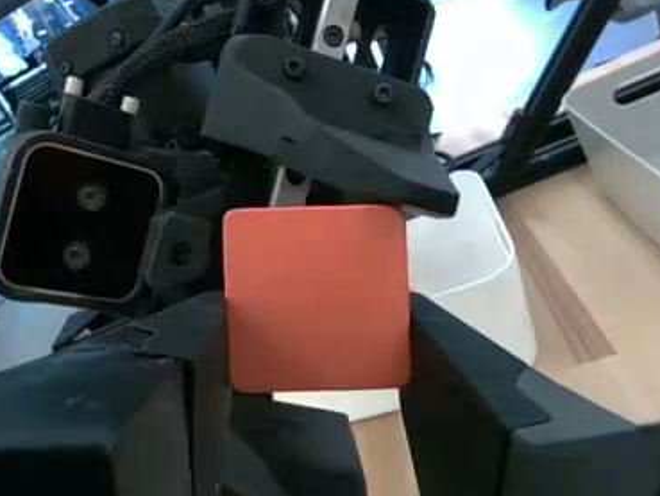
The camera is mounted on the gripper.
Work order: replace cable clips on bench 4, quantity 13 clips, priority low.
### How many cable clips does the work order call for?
The work order calls for 13 clips.

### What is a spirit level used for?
A spirit level is used to check whether a surface is perfectly horizontal or vertical.

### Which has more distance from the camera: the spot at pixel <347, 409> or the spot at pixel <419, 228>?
That would be the spot at pixel <419, 228>.

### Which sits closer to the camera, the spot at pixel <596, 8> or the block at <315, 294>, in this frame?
The block at <315, 294> is in front.

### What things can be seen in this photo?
Red-orange block, black gripper parts, white bins, wooden surface

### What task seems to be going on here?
A gripper seems to be picking up or moving a red-orange block.

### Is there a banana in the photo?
No, there isn't.

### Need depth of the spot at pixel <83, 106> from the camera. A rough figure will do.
Around 17 cm.

